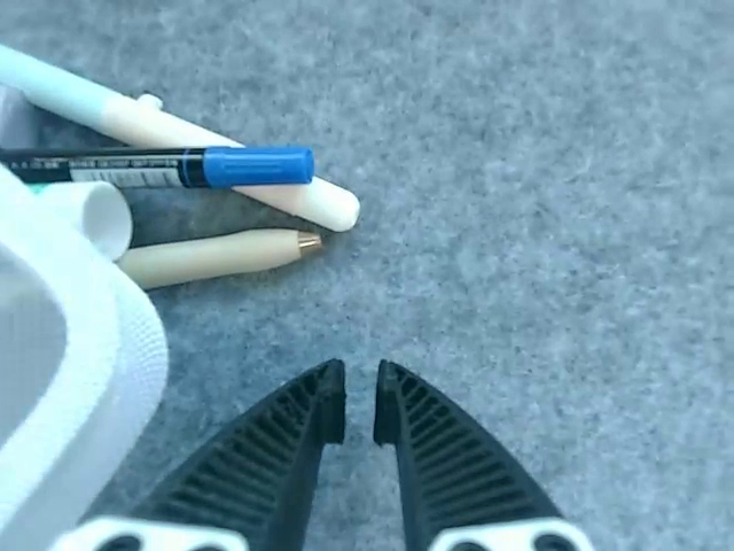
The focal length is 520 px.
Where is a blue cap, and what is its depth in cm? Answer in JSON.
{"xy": [231, 167], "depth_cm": 12.3}
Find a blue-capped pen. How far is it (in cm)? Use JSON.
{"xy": [126, 167], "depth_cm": 12.6}
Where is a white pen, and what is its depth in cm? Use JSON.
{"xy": [164, 264], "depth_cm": 13.3}
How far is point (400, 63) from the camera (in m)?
0.148
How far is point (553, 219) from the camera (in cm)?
14.0
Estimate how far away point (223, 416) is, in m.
0.135
